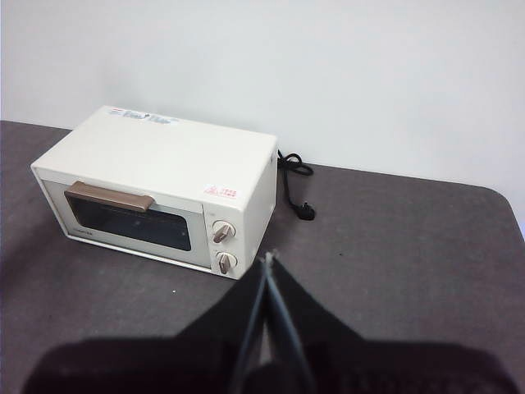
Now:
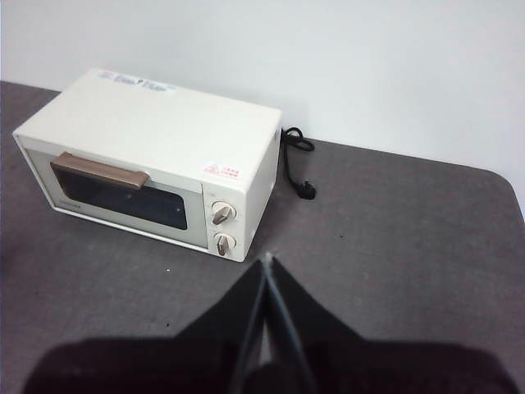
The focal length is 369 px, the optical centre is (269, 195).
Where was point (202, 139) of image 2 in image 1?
[202, 164]
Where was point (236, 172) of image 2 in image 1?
[234, 192]
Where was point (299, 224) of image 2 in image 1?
[299, 244]
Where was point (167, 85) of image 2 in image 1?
[171, 118]
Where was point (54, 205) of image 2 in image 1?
[68, 233]
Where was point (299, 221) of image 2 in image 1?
[300, 241]
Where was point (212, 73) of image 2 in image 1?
[214, 107]
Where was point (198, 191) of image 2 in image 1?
[199, 212]
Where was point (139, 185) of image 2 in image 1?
[144, 208]
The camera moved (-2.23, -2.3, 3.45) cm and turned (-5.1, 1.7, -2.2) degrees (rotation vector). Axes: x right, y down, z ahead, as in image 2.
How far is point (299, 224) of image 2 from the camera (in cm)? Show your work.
Match in image 1: (299, 244)
Lens distortion: small
Without the rotation = (299, 244) rotated by (5.1, -1.7, 2.2) degrees = (287, 212)
Shift in x = 287 − 299 = -12 px
Pixels from centre = 287 − 269 = 18 px
Depth = (focal length × move right − pixels from centre × move ahead) / shift = (369 × (-2.23) − 18 × 3.45) / (-12) = (-822.87 − 62.1) / (-12) = -884.97 / (-12) = 73.7 cm
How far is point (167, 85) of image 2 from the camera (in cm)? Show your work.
Match in image 1: (171, 118)
Lens distortion: small
Without the rotation = (171, 118) rotated by (5.1, -1.7, 2.2) degrees = (160, 78)
Shift in x = 160 − 167 = -7 px, too small to triangulate
Depth by eye ≈ 65.8 cm
